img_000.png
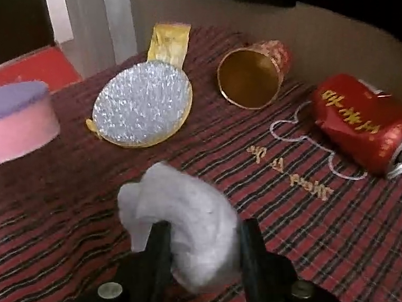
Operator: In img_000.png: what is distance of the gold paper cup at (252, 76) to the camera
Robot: 32.8 centimeters
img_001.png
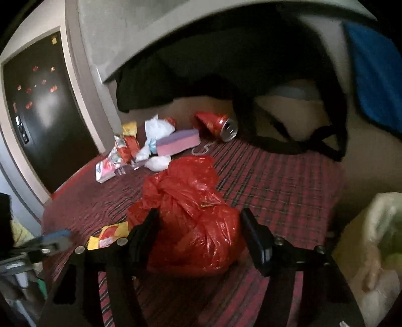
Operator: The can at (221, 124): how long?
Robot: 9.1 centimeters
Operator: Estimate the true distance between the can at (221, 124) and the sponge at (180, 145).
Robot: 9.3 centimeters
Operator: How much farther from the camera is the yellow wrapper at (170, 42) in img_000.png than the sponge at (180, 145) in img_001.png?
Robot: 5.0 centimeters
